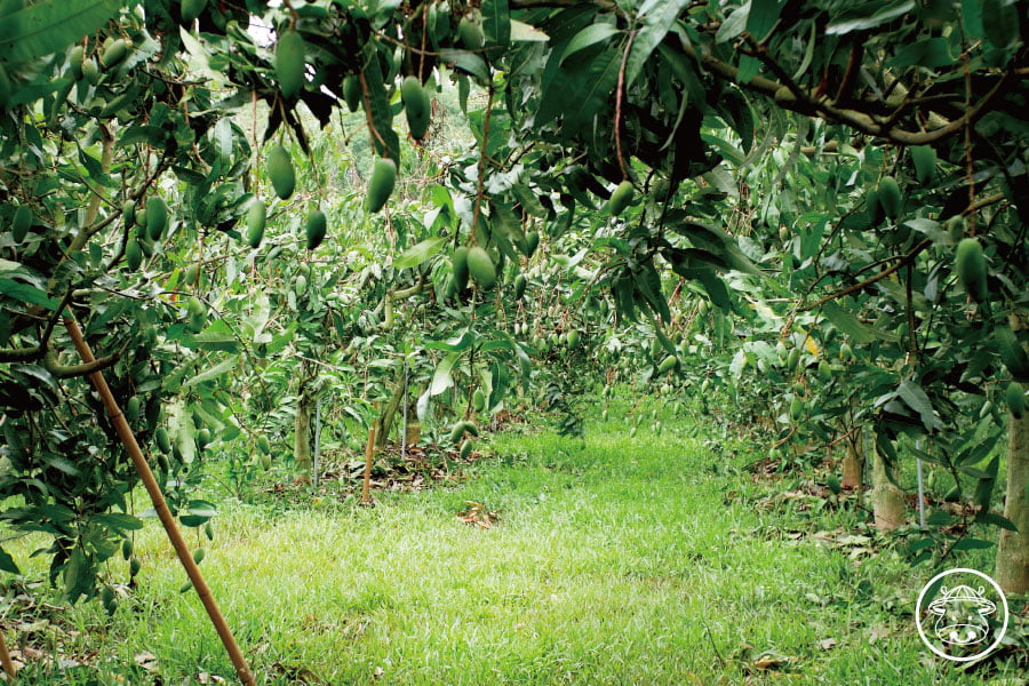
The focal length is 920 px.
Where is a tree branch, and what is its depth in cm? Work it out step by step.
Pixel: (870, 279)
Endpoints: (797, 311), (932, 244)
Span in pixels = sqrt((932 - 797)^2 + (311 - 244)^2) = 151 px
Actual span ≈ 35.1 cm
Depth = focal length * actual span / span in pixels = 920 * 35.1 / 151 = 213.9 cm
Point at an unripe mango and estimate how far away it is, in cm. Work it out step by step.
Pixel: (289, 63)
Endpoints: (288, 98), (290, 31)
Span in pixels = sqrt((290 - 288)^2 + (98 - 31)^2) = 67 px
Actual span ≈ 10.7 cm
Depth = focal length * actual span / span in pixels = 920 * 10.7 / 67 = 146.9 cm
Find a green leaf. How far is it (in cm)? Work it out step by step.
Pixel: (381, 112)
Endpoints: (369, 44), (398, 166)
Span in pixels = sqrt((398 - 369)^2 + (166 - 44)^2) = 125 px
Actual span ≈ 21.3 cm
Depth = focal length * actual span / span in pixels = 920 * 21.3 / 125 = 156.8 cm
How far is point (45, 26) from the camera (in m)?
1.321
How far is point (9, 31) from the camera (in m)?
1.323
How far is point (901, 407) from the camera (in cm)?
228.1
